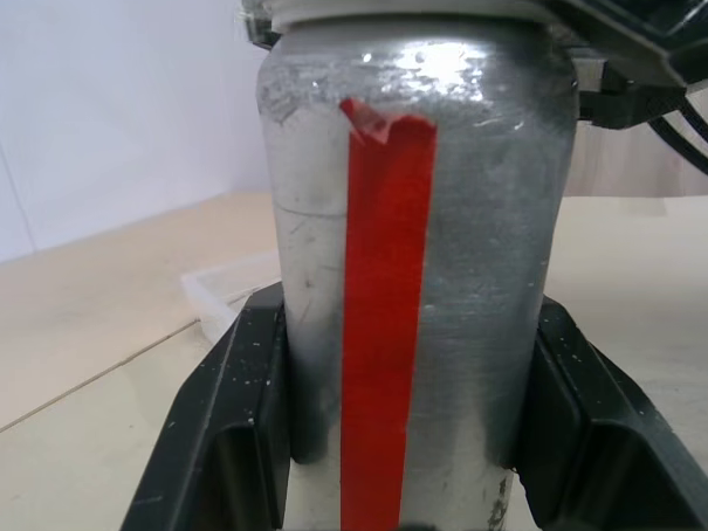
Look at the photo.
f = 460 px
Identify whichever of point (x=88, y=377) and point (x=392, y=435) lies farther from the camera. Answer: Point (x=88, y=377) lies farther out.
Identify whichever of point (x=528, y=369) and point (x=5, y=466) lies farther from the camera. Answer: Point (x=5, y=466) lies farther out.
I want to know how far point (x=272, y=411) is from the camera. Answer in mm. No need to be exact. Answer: That's 62 millimeters.
